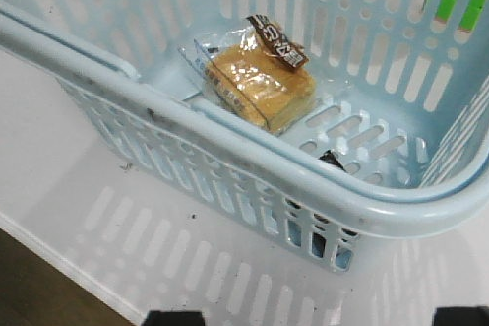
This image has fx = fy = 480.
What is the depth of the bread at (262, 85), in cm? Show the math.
Real size ≈ 8.8 cm
Edge pixels: (218, 54), (304, 115)
Size in pixels = sqrt((304 - 218)^2 + (115 - 54)^2) = 105 px
Distance = focal length * real size / size in pixels = 480 * 8.8 / 105 = 40.2 cm
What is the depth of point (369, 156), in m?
0.430
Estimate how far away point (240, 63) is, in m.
0.400
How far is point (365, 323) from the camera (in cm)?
37.4
